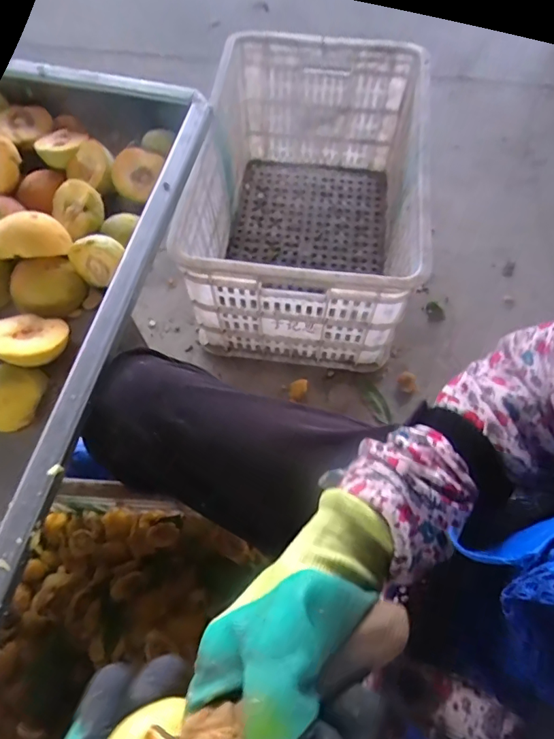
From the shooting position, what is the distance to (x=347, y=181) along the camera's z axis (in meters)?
1.096

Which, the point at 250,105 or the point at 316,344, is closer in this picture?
the point at 316,344

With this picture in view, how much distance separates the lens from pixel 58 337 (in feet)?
1.333

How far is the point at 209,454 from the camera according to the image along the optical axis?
0.366 metres

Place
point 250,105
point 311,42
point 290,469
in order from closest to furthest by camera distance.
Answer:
point 290,469, point 311,42, point 250,105

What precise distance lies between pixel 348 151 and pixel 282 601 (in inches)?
41.03

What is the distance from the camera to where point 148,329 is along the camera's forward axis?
0.912m

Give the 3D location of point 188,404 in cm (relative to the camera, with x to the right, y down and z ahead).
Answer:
(-6.9, 2.7, 36.9)

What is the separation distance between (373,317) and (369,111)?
1.605ft

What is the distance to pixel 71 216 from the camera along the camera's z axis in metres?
0.469

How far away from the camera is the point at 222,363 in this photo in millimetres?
864

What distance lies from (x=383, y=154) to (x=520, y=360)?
877 millimetres

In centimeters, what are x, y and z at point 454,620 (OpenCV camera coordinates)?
(10.0, 14.2, 26.8)

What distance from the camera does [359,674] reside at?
0.226 metres

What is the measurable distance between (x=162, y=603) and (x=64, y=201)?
411mm

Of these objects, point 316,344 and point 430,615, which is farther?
point 316,344

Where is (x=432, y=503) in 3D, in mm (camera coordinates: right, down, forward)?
(85, 73, 260)

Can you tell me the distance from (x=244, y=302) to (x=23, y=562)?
48.9 cm

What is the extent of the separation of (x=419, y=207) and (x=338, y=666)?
625 mm

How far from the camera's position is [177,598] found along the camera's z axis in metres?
0.468

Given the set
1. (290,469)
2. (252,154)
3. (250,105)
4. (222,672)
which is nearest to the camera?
(222,672)

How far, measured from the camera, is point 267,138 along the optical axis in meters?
1.072

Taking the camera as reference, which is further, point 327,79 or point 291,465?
point 327,79
